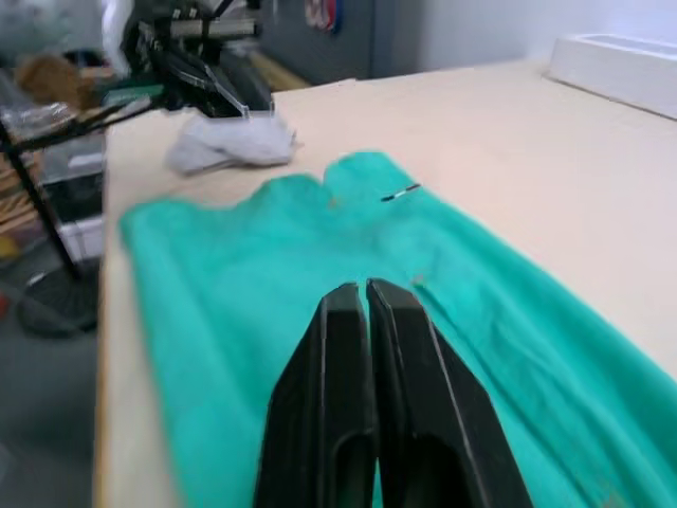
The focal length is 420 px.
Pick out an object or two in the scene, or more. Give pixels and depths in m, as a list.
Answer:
- light grey socks (230, 142): 0.449 m

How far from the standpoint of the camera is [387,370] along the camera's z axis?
67 millimetres

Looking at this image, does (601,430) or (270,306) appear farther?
(270,306)

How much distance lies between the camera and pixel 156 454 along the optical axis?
0.168 m

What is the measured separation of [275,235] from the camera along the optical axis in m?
0.287

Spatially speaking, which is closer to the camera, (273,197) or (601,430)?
(601,430)

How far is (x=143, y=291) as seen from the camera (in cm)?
23.8

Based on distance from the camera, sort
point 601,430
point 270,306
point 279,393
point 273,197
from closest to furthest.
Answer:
point 279,393, point 601,430, point 270,306, point 273,197

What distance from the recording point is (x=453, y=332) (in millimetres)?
216

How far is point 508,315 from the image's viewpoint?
215 mm

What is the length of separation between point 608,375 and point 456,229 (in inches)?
5.00

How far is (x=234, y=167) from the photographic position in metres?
0.414

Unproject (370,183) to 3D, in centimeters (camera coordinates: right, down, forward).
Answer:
(2.6, -5.5, 34.5)

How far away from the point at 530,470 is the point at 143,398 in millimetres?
167

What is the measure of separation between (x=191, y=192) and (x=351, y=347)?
34.6 cm

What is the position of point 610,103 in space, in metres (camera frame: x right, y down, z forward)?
(0.352, -0.191, 0.535)

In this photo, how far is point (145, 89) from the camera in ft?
0.892

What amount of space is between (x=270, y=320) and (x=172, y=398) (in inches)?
2.32
